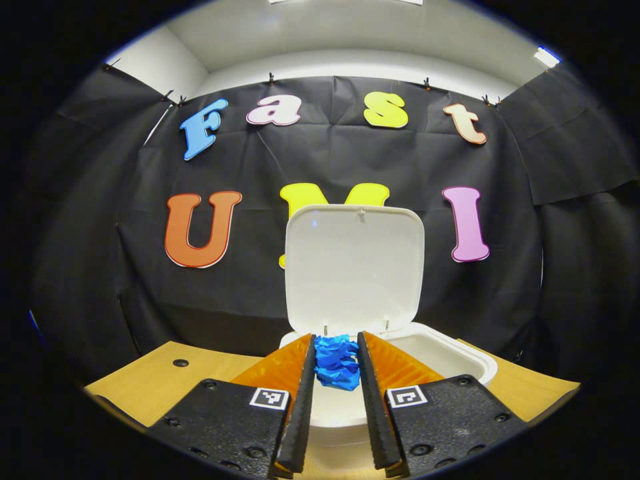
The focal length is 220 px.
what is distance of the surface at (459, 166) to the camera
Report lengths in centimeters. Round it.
62 cm
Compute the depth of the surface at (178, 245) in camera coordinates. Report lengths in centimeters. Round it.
62 cm
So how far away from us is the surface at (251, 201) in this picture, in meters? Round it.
0.66 m
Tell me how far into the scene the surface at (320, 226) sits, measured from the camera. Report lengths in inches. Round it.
10 in
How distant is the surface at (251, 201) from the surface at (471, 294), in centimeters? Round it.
84 cm
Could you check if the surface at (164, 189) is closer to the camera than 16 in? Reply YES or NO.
NO
